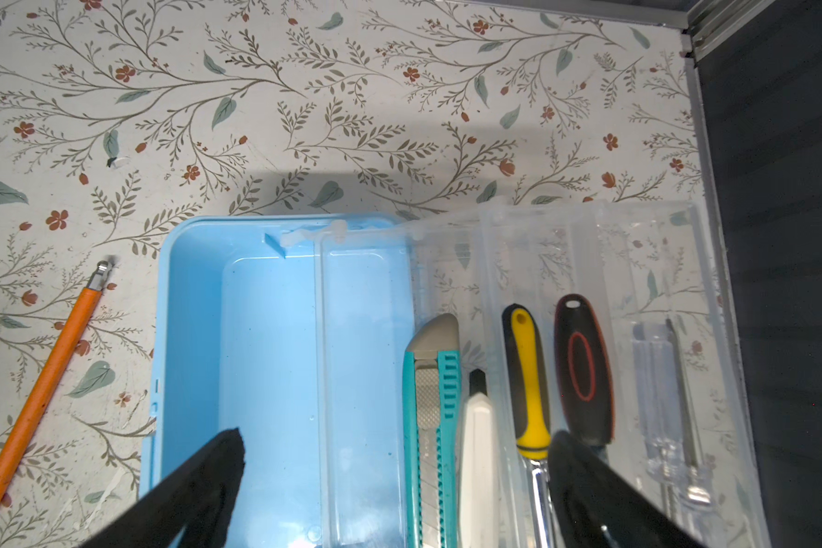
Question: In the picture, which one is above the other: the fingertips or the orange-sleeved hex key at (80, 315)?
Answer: the orange-sleeved hex key at (80, 315)

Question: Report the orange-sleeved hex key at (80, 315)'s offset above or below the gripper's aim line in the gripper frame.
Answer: down by 4.8 centimeters

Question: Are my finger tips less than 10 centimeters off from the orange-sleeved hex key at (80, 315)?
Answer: nope

